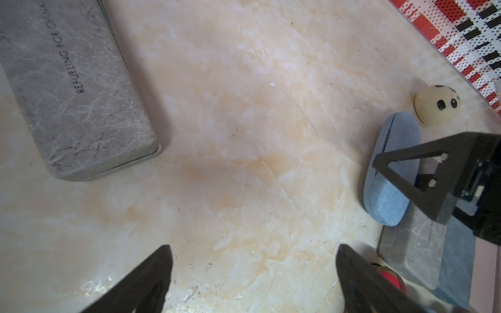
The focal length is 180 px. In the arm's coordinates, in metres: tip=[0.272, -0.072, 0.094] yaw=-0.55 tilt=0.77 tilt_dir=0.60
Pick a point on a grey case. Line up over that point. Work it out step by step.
Grey case: at (67, 89)
Where the gripper would land: (221, 228)
Gap right in the image ≈ -0.117 m
Gap up in the image ≈ 0.096 m
Image right, in the arm's axes = (cos(yaw), sin(yaw)) = (cos(-0.55), sin(-0.55)) = (0.853, -0.523)
Image up, in the arm's axes = (-sin(yaw), cos(yaw)) = (0.523, 0.853)
Move = gap right · image right + gap up · image up = -0.117 · (0.853, -0.523) + 0.096 · (0.523, 0.853) = (-0.050, 0.143) m
Target = tip + move = (0.272, -0.072) + (-0.050, 0.143) = (0.222, 0.071) m
Length of the move = √((-0.050)² + 0.143²) = 0.151 m
Lined up already (within 0.02 m)? 0.151 ≥ 0.02, so no
